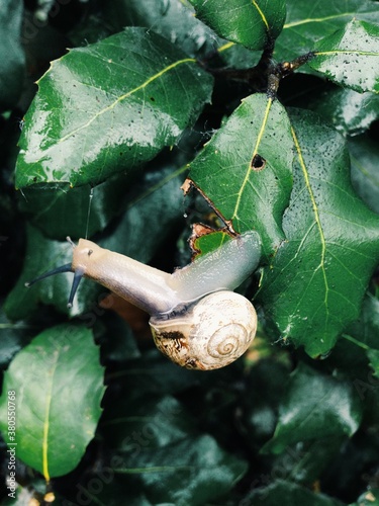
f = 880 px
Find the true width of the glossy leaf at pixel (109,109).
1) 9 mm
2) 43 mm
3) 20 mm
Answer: 3
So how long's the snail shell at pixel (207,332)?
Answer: 16 mm
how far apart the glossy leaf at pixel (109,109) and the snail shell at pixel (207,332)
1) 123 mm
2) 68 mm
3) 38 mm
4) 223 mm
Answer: 3
